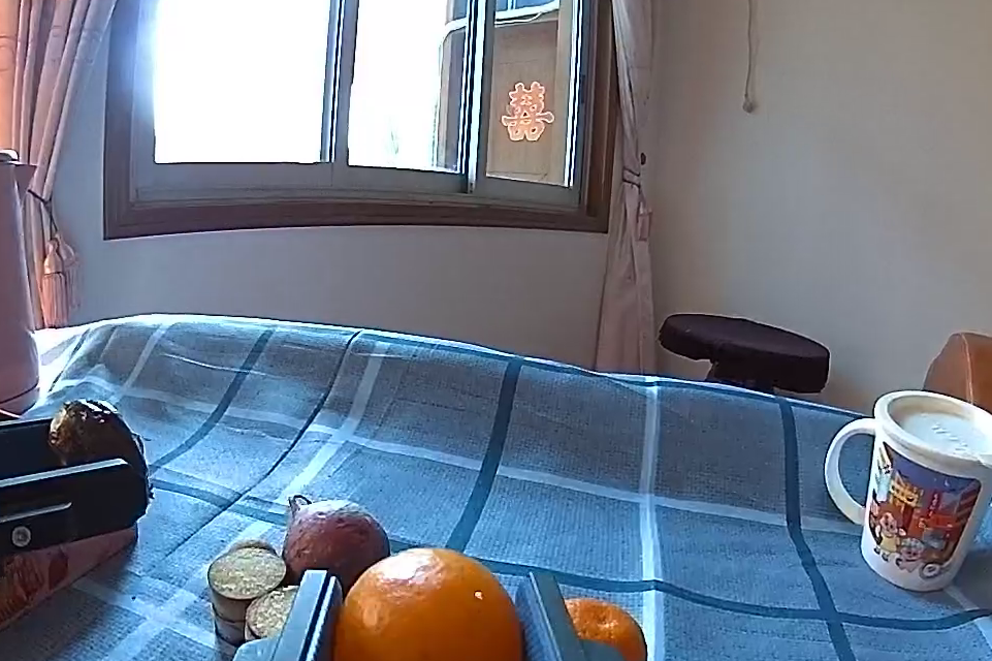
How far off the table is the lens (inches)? 7.0
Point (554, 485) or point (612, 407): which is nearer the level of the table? point (554, 485)
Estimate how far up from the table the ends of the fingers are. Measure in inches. 3.8
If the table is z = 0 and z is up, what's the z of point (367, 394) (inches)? 1.0
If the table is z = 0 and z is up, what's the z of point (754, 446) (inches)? 1.3
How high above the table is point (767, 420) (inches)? 1.9
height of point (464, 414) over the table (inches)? 0.9
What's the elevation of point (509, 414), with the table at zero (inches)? 1.1
